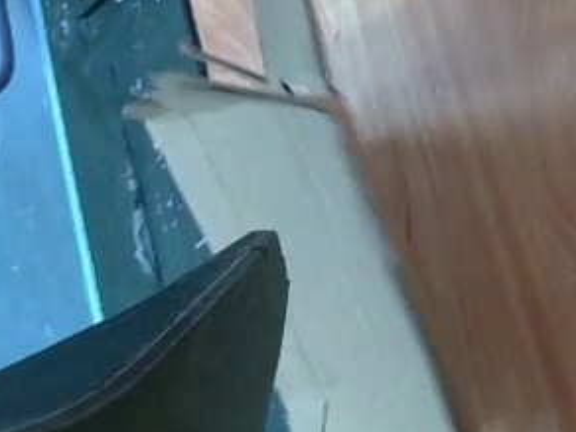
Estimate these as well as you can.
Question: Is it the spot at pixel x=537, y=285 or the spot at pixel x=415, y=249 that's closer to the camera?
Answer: The spot at pixel x=537, y=285.

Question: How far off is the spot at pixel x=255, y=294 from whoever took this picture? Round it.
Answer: ~13 centimetres.

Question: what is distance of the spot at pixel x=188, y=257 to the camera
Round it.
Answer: ~40 centimetres.

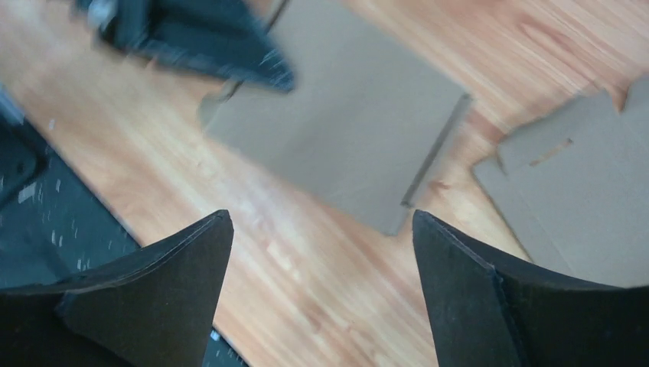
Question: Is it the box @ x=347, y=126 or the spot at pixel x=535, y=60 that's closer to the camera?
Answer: The box @ x=347, y=126.

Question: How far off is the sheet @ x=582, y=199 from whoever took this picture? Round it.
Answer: ~25 centimetres.

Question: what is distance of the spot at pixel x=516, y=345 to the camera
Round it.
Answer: ~7 centimetres.

